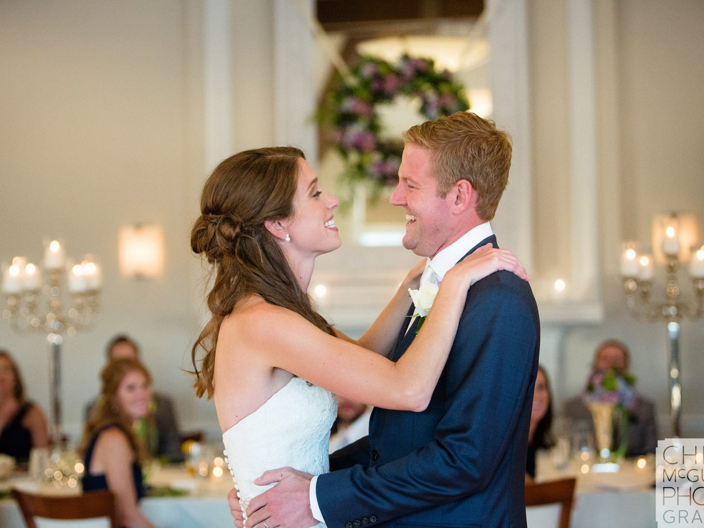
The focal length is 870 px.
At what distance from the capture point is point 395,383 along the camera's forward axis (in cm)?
200

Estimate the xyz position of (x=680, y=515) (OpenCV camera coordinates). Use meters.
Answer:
(1.50, 1.15, 3.96)

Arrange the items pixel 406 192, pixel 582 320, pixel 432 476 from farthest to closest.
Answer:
pixel 582 320
pixel 406 192
pixel 432 476

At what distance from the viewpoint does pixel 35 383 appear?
726cm

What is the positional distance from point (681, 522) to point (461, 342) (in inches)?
100

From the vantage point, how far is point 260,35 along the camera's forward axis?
272 inches

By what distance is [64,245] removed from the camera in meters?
7.18

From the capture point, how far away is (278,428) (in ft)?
7.40

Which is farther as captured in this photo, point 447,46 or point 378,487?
point 447,46

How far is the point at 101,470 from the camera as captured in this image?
13.3 ft

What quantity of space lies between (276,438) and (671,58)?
5.81 metres

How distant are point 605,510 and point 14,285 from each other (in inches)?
140

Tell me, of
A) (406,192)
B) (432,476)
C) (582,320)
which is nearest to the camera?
(432,476)

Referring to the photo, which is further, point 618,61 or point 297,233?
point 618,61

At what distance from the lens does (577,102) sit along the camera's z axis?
6.67m

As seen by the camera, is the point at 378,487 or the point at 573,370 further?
the point at 573,370

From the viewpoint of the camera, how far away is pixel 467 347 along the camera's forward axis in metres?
2.00

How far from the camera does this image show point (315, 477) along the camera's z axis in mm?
2112

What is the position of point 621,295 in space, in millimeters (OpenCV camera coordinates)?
(2117, 247, 6822)

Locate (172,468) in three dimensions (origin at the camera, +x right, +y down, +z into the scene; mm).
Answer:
(-1050, 1200, 5076)

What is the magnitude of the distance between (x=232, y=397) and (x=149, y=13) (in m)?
5.67

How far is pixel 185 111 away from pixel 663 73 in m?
3.88

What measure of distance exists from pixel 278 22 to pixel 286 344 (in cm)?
511
